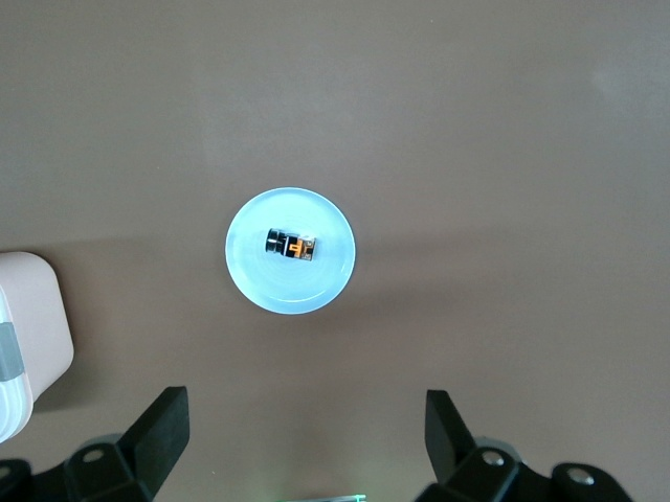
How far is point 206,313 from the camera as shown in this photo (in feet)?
2.00

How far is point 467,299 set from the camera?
0.62 meters

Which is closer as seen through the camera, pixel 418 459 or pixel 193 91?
pixel 193 91

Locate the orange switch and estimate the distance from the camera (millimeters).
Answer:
(292,247), 562 millimeters

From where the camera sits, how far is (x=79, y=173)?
566 mm

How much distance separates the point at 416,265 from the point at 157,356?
0.42 m

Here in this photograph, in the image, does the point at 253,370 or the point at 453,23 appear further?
the point at 253,370

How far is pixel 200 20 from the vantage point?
534 mm

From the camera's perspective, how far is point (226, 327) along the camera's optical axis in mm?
615

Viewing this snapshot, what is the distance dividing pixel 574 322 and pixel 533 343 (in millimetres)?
71

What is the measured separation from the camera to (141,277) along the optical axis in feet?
1.96

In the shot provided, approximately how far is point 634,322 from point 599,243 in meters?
0.15

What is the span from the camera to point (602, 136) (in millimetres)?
576

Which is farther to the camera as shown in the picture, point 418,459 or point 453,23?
point 418,459

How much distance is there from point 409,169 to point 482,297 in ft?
0.73

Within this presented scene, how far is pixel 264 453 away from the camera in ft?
2.16

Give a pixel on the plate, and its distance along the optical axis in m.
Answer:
(251, 282), 0.595 m

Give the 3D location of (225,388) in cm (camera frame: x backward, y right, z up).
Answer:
(-63.4, -17.6, -21.3)

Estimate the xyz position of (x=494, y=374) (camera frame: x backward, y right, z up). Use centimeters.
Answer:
(-64.1, 24.9, -19.4)
